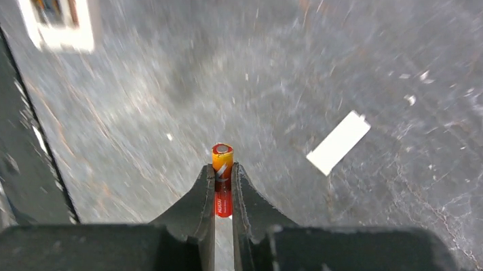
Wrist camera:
Between the red-orange battery located at <221, 149> and the white strip located at <353, 127>, the more distant from the lens is the white strip.
The white strip located at <353, 127> measures 23 mm across.
The span of the white strip located at <353, 127> along its longest direction is 63 mm.
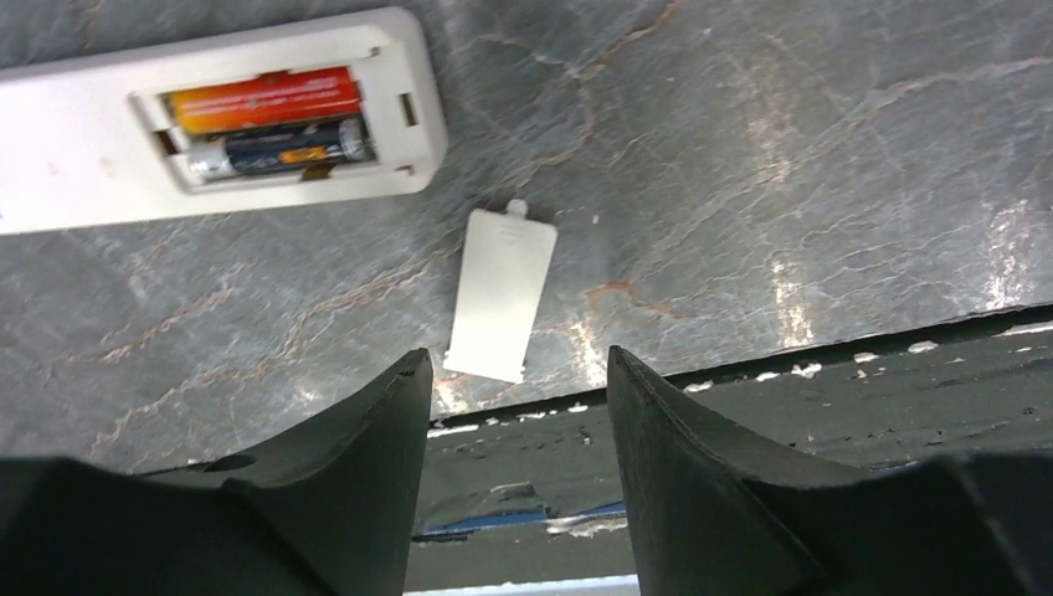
The small white plastic strip located at <509, 242> measures 24 mm across.
